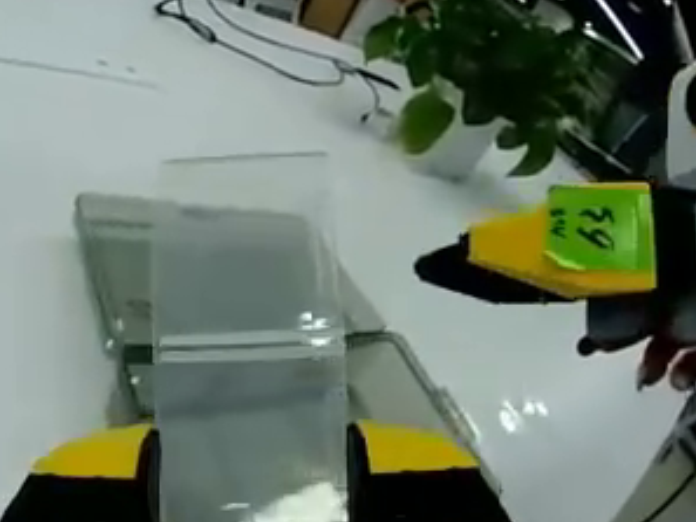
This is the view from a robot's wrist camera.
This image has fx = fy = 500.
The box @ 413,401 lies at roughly 26.2 centimetres from the camera.
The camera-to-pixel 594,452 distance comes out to 38.0 centimetres.
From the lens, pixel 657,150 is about 178.9 centimetres away.
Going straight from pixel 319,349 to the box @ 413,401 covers 14.8 centimetres.
